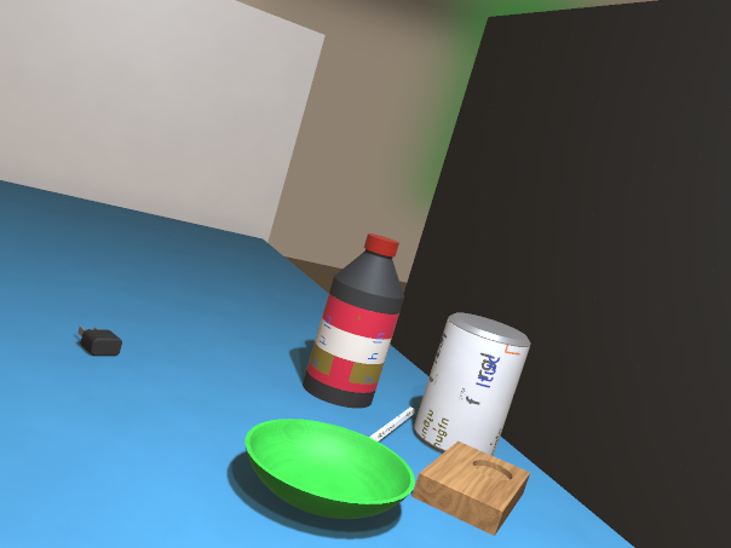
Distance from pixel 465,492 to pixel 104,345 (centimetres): 31.5
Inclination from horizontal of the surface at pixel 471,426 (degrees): 90
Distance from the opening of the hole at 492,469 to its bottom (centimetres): 0.5
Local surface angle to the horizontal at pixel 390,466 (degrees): 58
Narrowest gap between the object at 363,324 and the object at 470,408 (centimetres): 4.8
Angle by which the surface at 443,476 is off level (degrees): 1
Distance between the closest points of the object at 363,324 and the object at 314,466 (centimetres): 11.7
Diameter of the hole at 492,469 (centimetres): 3.1
